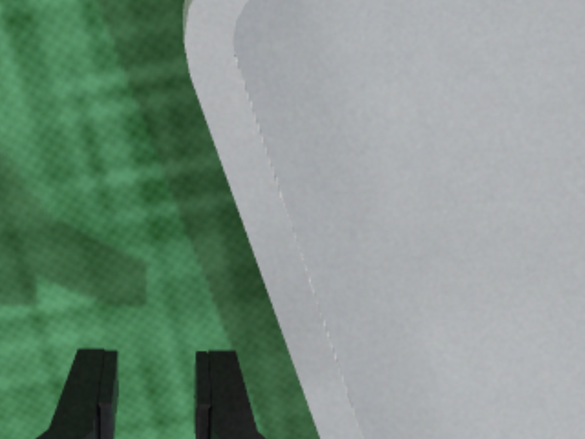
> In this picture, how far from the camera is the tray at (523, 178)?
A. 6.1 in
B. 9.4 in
A.
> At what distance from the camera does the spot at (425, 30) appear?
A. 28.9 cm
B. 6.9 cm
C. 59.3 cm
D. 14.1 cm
D.
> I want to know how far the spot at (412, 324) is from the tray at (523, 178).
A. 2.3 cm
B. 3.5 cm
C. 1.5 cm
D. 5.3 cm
B.
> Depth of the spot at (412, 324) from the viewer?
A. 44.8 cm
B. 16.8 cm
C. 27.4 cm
B.
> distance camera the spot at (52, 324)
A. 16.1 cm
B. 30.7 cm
A.
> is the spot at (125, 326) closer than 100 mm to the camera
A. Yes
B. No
B.
